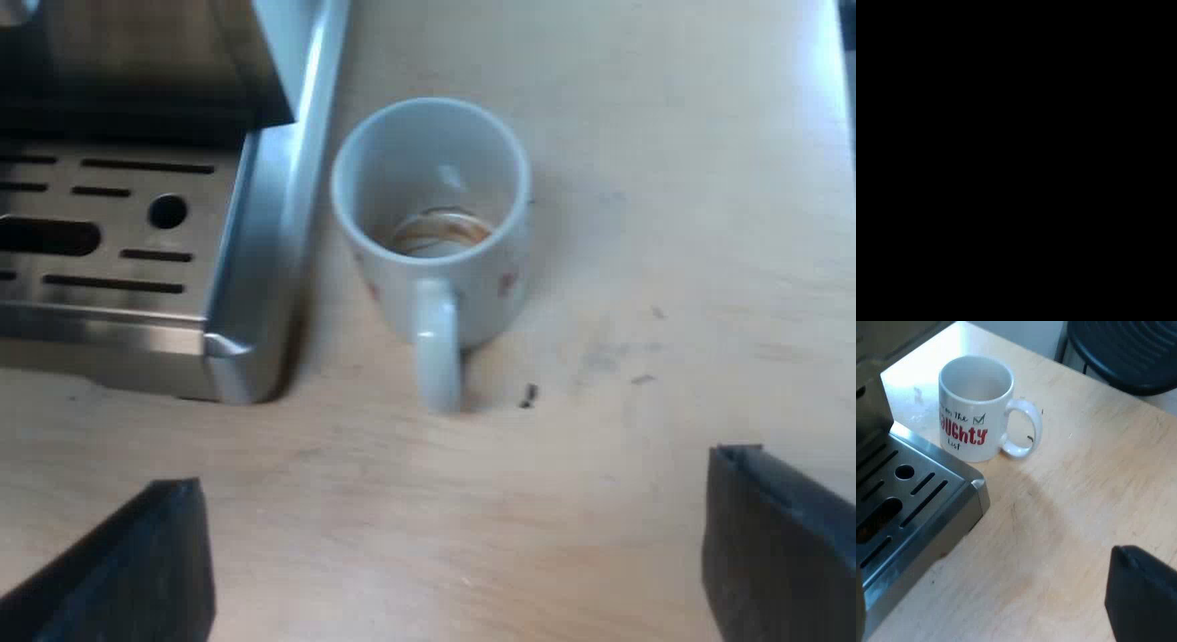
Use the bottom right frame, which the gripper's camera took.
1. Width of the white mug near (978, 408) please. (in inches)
4
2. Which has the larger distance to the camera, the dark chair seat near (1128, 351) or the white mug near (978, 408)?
dark chair seat
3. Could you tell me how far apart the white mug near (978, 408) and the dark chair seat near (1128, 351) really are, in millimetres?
678
